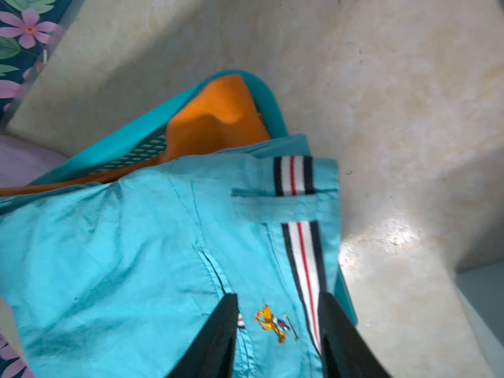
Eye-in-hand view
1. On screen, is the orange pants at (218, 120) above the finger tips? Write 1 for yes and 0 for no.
1
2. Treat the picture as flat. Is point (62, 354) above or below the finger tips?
Below
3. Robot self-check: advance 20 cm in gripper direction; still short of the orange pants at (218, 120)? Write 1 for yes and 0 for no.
0
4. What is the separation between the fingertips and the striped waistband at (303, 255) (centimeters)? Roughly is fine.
3 cm
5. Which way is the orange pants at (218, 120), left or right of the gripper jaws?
Left
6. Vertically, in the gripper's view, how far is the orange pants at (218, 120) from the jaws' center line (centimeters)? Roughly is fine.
Up: 6 cm
